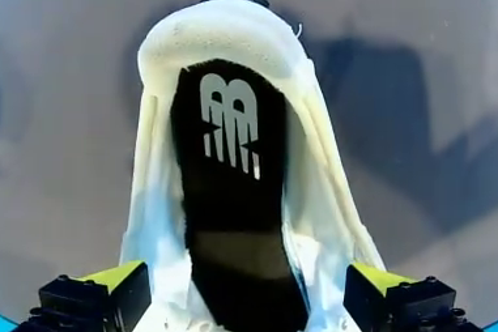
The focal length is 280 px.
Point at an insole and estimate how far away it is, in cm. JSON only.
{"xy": [229, 113], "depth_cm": 13.9}
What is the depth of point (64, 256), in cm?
21.2
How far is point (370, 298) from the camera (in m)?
0.081
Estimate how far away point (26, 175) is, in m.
0.194
